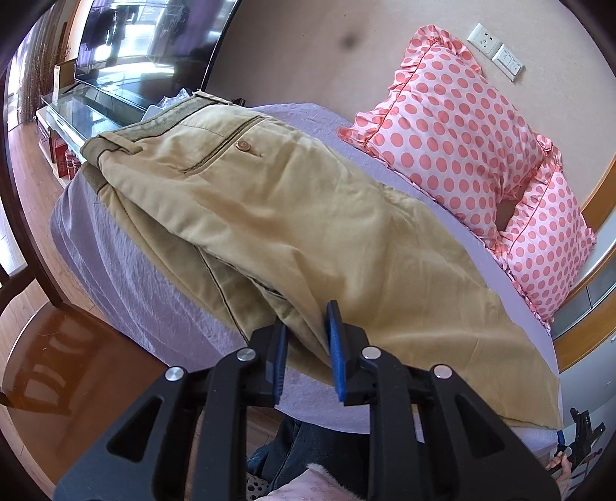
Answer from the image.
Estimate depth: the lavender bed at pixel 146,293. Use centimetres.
15.7 centimetres
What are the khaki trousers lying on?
They are lying on a lavender sheet.
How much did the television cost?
I can't tell the television's price from the photo.
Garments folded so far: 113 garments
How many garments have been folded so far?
113 garments
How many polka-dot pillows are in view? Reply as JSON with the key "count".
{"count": 2}
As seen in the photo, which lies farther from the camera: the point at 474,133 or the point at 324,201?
the point at 474,133
